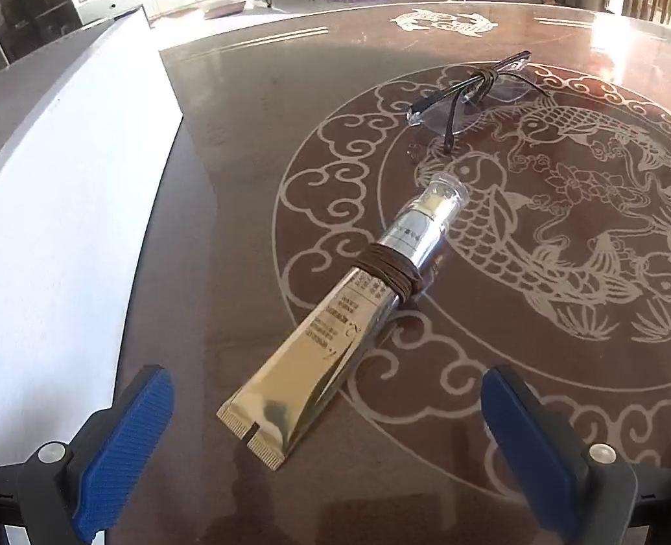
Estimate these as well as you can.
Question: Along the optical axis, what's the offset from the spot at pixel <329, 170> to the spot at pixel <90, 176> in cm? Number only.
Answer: -6.6

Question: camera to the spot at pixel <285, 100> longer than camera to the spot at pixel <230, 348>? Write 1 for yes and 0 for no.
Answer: 1

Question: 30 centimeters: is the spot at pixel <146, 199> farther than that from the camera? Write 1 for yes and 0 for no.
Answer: 0

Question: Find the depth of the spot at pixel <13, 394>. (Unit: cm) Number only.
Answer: 9.3

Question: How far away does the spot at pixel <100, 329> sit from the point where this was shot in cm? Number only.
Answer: 15.4

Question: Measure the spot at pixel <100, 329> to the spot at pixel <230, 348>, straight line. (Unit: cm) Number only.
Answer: 6.0

